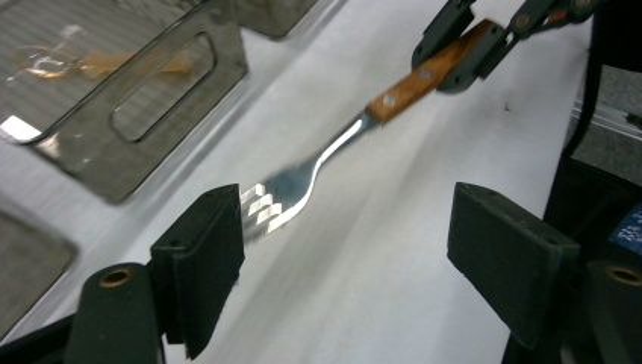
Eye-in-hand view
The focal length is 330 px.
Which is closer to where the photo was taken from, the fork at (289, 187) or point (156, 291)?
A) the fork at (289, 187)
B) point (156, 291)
B) point (156, 291)
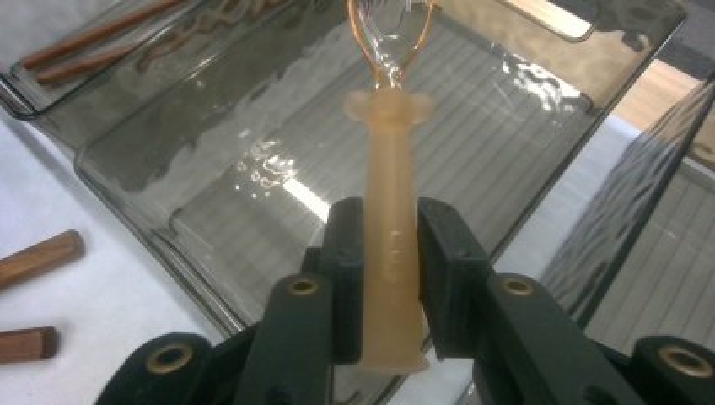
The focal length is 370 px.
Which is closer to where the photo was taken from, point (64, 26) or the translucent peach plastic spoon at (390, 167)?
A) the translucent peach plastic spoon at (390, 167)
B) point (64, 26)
A) the translucent peach plastic spoon at (390, 167)
